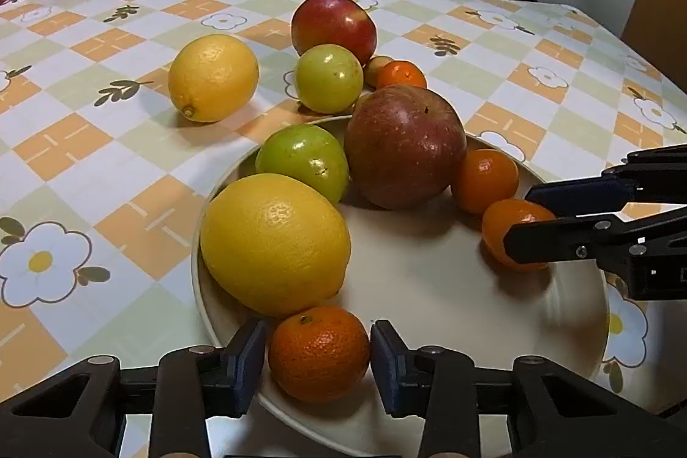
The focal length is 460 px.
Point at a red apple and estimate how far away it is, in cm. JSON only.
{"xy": [406, 138], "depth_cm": 20.6}
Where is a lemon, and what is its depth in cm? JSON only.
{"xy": [273, 240], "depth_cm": 16.0}
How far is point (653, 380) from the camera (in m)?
0.181
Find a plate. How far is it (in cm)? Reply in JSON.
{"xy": [422, 270], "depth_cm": 21.8}
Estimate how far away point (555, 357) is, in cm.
18.3
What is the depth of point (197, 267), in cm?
17.8
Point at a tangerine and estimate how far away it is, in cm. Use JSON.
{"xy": [321, 348], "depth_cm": 14.2}
